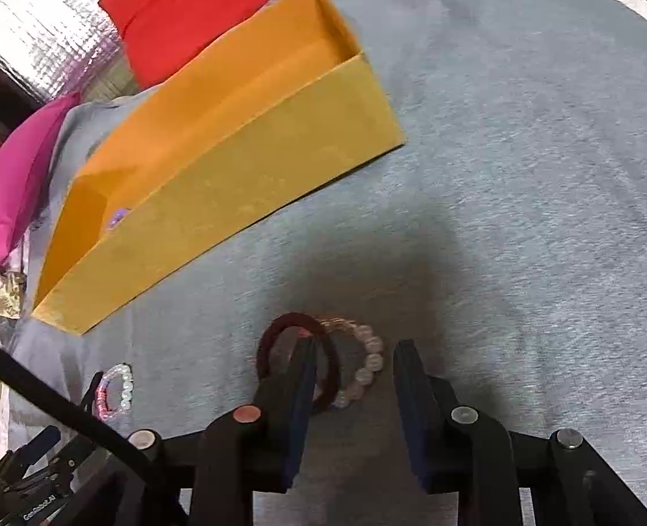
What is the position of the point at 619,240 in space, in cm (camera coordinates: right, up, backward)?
(12.6, 0.9, -11.1)

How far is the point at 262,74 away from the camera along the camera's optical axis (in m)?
0.315

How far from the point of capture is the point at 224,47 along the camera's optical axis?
283mm

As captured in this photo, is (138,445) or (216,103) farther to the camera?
(216,103)

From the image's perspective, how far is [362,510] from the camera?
121 mm

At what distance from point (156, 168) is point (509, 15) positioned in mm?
378

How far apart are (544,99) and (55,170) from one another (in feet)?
2.478

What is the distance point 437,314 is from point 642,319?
0.091 meters

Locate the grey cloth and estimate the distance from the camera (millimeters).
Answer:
(545,150), 144 millimeters

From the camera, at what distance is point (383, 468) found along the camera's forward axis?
0.413 feet

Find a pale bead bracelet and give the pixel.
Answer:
(371, 358)

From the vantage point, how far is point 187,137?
34.7 centimetres

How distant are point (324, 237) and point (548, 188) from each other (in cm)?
11.8

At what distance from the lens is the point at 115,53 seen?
731 millimetres

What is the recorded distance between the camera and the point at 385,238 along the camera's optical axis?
0.562ft

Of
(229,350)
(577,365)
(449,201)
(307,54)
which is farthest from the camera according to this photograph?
(307,54)

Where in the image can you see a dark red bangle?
[269,345]

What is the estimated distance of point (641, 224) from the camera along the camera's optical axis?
10.7 cm

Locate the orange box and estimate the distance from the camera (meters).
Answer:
(253,191), 0.194 meters

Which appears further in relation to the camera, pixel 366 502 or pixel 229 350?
pixel 229 350

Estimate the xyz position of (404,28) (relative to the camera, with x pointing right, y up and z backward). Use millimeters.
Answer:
(62, 191, -235)
